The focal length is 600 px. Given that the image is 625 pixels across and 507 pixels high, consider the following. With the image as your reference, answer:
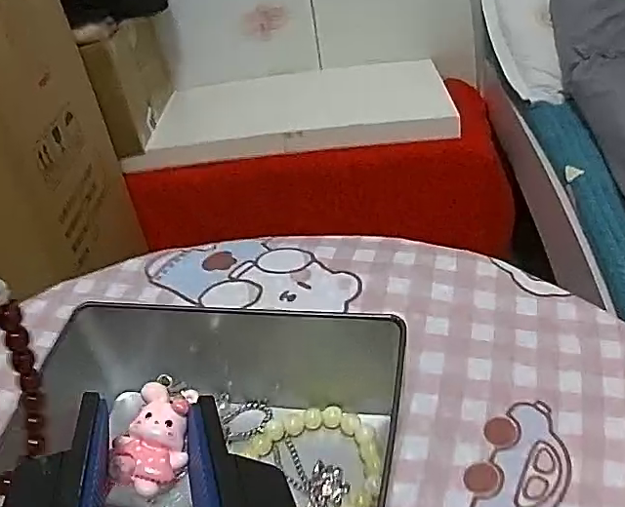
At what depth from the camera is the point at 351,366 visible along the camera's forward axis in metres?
0.249

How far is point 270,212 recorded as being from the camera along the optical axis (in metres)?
1.187

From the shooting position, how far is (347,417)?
26.4 cm

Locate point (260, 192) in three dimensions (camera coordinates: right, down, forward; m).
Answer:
(-0.099, -0.117, 1.159)

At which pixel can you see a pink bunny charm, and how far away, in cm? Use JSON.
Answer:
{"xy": [148, 448], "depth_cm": 11.5}

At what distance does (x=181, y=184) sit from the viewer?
3.763 ft

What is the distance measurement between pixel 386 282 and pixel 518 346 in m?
0.082

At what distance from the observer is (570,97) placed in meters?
1.014

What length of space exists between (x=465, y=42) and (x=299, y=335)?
1.265 meters

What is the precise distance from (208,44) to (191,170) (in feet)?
1.204

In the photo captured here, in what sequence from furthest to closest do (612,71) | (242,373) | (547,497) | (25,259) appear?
(612,71), (25,259), (242,373), (547,497)

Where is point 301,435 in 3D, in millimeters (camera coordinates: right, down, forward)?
(-3, 81, 264)

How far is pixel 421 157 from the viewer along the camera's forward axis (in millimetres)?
1116

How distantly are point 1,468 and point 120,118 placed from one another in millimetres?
1007

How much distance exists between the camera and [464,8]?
1.279 m

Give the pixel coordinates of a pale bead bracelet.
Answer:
[317, 424]

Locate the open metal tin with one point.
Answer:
[381, 400]

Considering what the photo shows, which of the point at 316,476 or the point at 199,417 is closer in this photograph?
the point at 199,417

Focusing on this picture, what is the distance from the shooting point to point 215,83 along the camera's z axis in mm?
1400

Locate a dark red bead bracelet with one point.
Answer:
[29, 370]

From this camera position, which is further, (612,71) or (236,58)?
(236,58)
